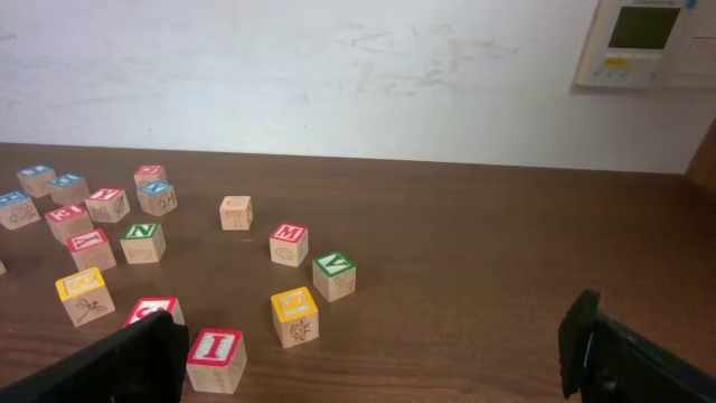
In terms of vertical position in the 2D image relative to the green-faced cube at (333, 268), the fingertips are further down.
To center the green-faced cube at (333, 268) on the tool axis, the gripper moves 20 millimetres to the left and 121 millimetres down.
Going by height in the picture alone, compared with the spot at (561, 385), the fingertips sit higher.
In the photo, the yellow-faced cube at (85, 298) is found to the left of the gripper.
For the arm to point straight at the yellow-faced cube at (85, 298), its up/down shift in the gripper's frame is 122 millimetres down.
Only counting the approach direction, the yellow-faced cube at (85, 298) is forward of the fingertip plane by 160 millimetres.
